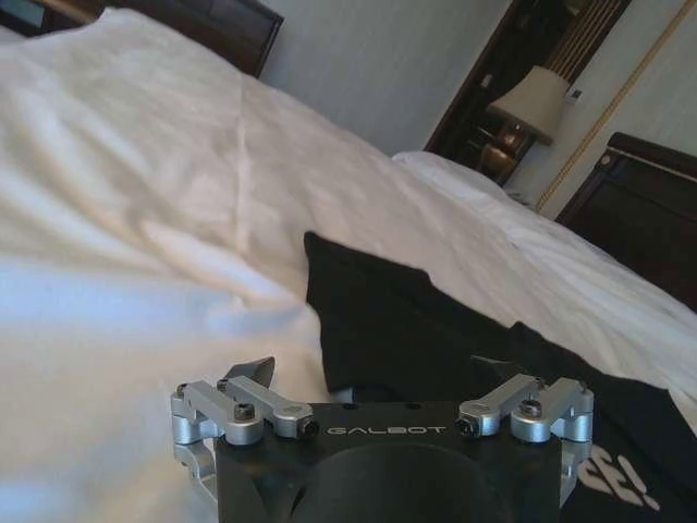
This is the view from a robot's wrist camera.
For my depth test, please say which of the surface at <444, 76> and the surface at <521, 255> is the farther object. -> the surface at <444, 76>
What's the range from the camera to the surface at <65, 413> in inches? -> 6.4 inches
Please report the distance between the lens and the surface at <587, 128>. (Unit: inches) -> 92.1 inches
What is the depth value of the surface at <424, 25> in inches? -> 128.6 inches
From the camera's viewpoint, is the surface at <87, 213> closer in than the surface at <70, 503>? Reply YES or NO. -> NO
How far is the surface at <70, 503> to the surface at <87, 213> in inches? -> 7.5 inches
